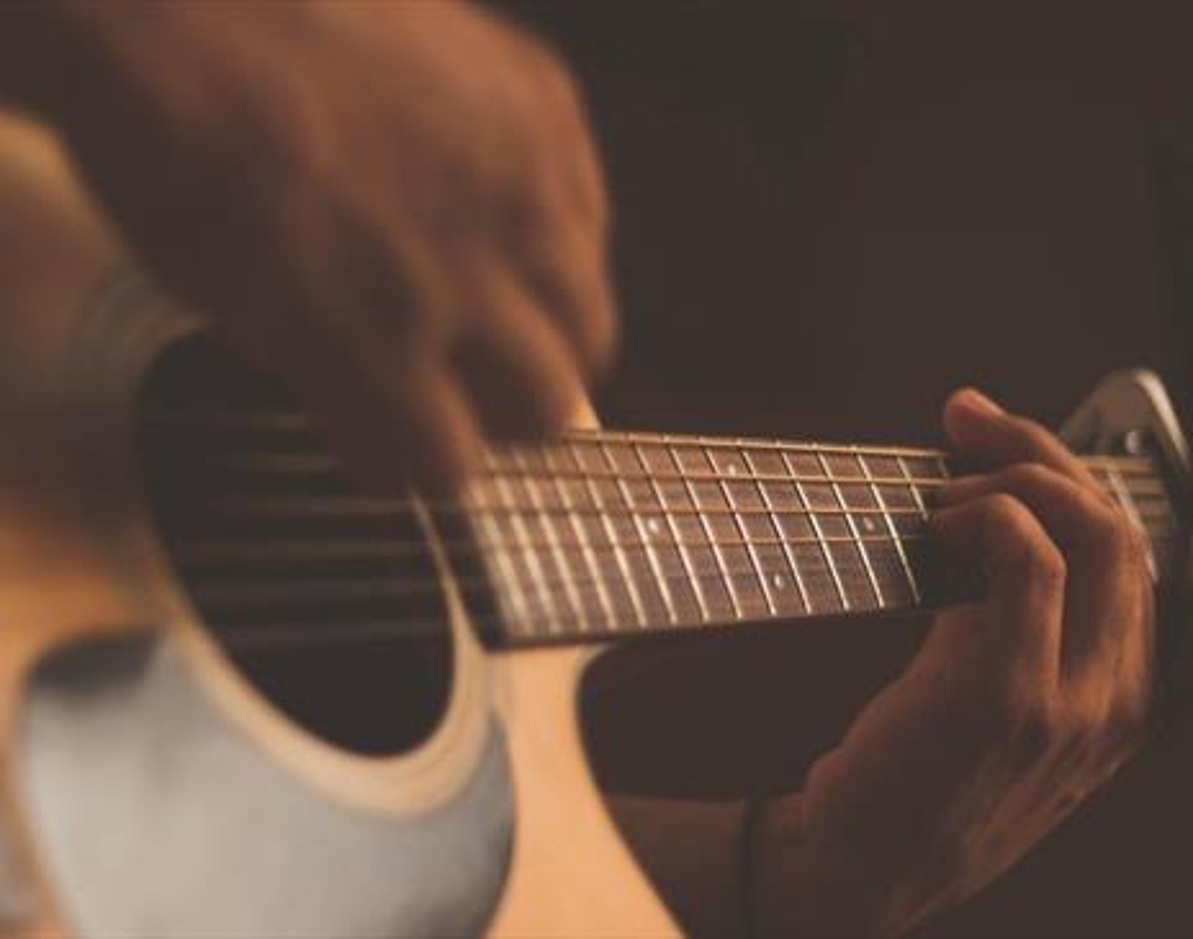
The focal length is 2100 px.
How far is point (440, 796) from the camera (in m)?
0.469
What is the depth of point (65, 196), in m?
0.425
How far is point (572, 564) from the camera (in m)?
0.497
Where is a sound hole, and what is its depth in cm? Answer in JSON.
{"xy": [294, 554], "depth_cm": 45.0}
